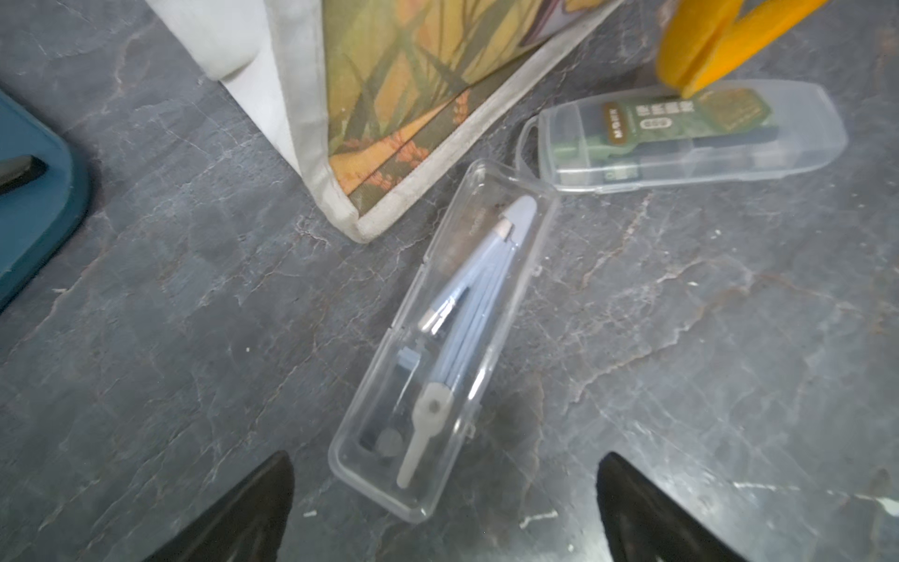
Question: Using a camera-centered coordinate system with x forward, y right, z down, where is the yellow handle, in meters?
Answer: (0.099, 0.083, -0.072)

